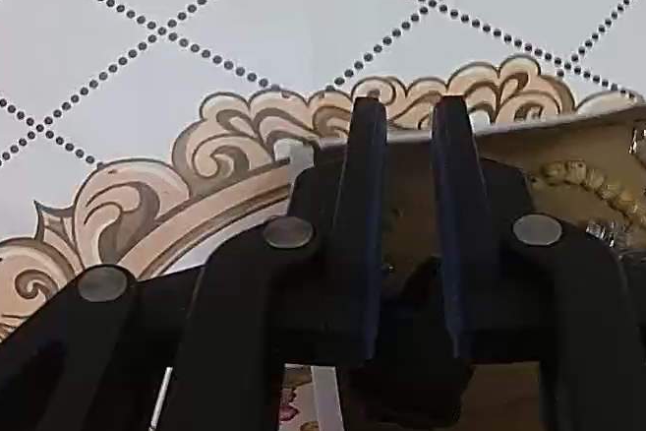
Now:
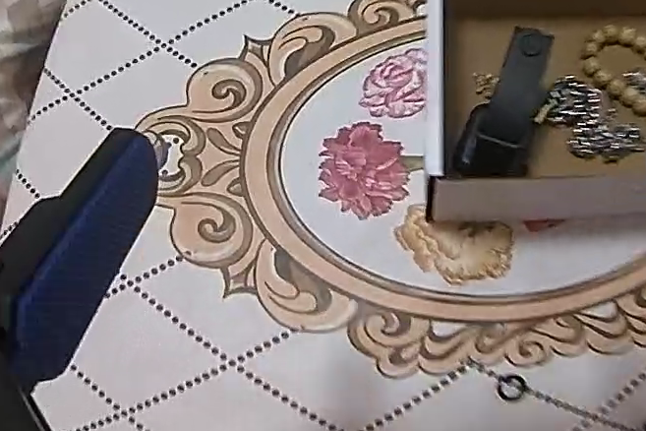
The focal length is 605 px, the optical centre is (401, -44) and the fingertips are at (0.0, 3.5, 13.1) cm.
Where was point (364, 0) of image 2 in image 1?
[193, 135]
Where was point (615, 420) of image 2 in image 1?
out of view
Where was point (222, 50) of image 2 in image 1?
[12, 225]
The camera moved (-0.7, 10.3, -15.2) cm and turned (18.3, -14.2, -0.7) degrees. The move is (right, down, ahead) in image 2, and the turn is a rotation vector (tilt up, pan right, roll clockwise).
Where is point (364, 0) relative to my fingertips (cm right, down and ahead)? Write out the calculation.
Same point in image 1: (193, 135)
Lens distortion: large, but it mostly cancels out here
With the camera's turn undone = (193, 135) rotated by (-18.3, 14.2, 0.7) degrees = (329, 356)
Parallax in y = 356 − 0 = 356 px
Pixels from centre = 356 − (-44) = 400 px
Depth = (focal length × move down − pixels from centre × move ahead) / parallax = (605 × 10.3 − 400 × (-15.2)) / 356 = (6231.5 − (-6080)) / 356 = 12311.5 / 356 = 34.6 cm
Right of the camera = (x − centre x) × depth / focal length = (364 − 401) × 34.6 / 605 = -2.1 cm
Down from the camera = (y − centre y) × depth / focal length = (0 − (-44)) × 34.6 / 605 = 2.5 cm
Offset = (right, down, depth) − fingertips = (-2.1, 2.5, 34.6) − (0.0, 3.5, 13.1) = (-2.1, -1.0, 21.5) cm
Between the fingers? no
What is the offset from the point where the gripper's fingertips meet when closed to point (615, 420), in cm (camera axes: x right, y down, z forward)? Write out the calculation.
Same point in image 1: out of view, so can't triangulate
Depth ≈ 19.6 cm
Right of the camera ≈ 9.4 cm
Down from the camera ≈ 20.5 cm
Offset = (right, down, depth) − fingertips = (9.4, 20.5, 19.6) − (0.0, 3.5, 13.1) = (9.4, 17.0, 6.5) cm
Between the fingers? no
